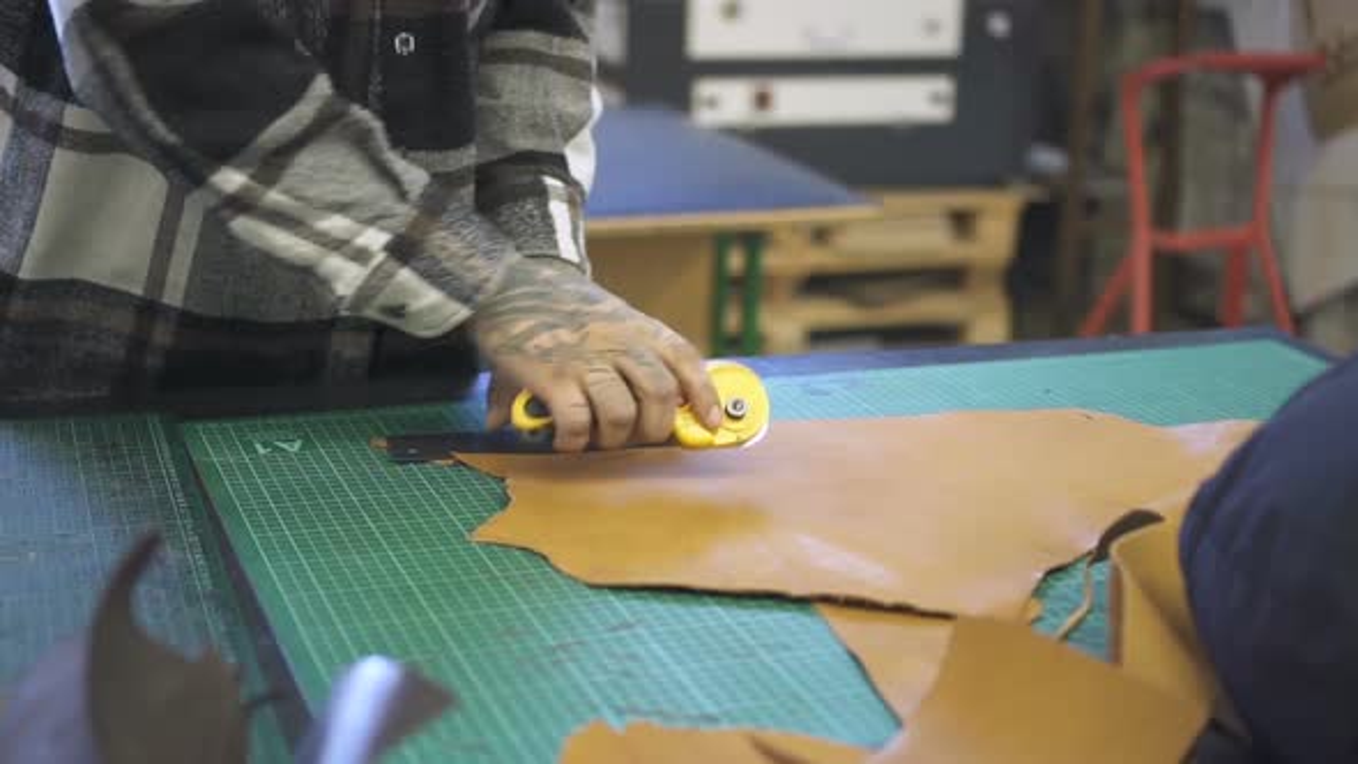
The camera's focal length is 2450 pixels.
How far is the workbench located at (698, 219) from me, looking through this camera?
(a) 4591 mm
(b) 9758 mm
a
